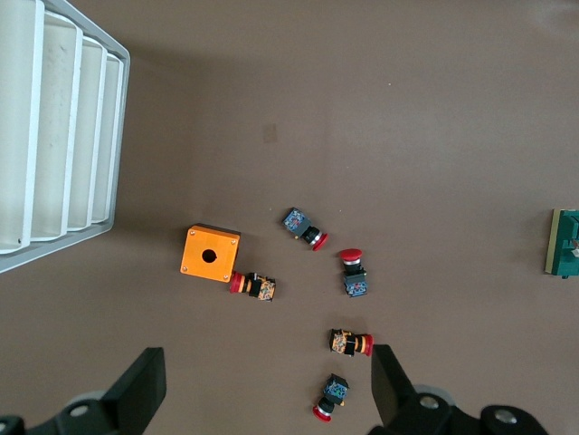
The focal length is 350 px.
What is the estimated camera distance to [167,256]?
598 mm

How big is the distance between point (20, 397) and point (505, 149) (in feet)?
3.15

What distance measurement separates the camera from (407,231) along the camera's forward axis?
621mm

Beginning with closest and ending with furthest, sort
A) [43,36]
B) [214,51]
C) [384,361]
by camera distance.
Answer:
[384,361], [43,36], [214,51]

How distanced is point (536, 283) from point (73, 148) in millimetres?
800

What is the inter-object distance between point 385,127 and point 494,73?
0.669 feet

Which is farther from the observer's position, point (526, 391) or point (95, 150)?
point (526, 391)

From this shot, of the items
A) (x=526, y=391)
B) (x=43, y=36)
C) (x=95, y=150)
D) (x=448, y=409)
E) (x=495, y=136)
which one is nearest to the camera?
(x=448, y=409)

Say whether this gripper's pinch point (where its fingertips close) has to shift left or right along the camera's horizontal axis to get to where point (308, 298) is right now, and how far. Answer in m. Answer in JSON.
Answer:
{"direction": "right", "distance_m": 0.040}

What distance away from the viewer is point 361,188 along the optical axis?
1.978ft

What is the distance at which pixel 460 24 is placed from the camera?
0.57m

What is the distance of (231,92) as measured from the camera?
56.3 centimetres

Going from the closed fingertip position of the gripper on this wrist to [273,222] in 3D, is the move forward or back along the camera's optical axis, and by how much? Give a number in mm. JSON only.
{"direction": "forward", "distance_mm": 438}

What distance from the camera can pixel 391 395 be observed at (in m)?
0.12

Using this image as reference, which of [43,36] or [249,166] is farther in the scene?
[249,166]

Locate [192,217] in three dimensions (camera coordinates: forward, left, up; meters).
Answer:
(0.591, 0.169, 0.006)

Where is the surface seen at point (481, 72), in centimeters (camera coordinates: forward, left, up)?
(58.3, -31.8, 24.9)

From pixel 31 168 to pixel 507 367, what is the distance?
0.83m

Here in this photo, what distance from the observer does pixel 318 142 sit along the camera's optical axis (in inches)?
23.04

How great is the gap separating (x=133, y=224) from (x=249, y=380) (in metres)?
0.35

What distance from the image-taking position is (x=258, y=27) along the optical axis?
0.55 meters

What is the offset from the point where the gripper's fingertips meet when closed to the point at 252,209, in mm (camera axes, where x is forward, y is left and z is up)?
(432, 57, 82)

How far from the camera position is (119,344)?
618 mm

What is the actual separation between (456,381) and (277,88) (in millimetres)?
637

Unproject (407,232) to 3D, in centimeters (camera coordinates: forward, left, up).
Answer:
(62.1, -20.4, -1.9)

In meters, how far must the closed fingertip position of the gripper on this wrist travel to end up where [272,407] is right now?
0.57
